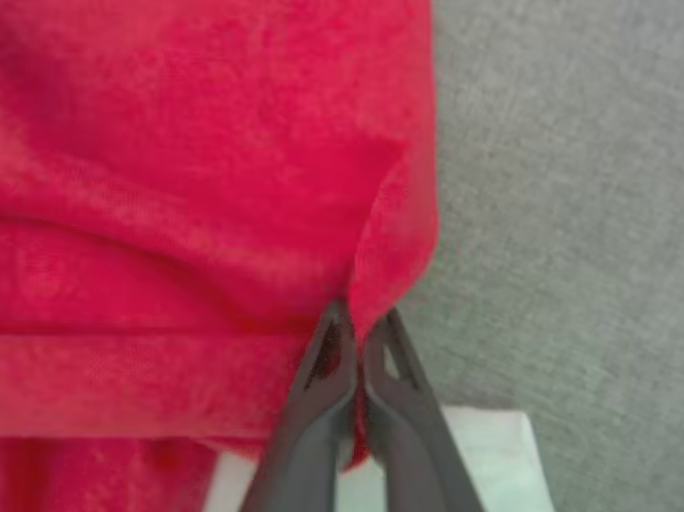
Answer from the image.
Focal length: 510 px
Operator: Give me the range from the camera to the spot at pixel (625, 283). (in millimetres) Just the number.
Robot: 113
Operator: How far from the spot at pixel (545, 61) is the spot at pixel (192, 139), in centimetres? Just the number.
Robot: 8.1
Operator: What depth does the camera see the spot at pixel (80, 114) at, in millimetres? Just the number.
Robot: 103
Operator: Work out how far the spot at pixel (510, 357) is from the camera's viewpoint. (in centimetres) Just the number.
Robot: 11.0
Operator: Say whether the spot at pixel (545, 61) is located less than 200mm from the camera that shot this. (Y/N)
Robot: Y.
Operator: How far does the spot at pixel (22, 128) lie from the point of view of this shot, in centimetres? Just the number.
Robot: 10.0
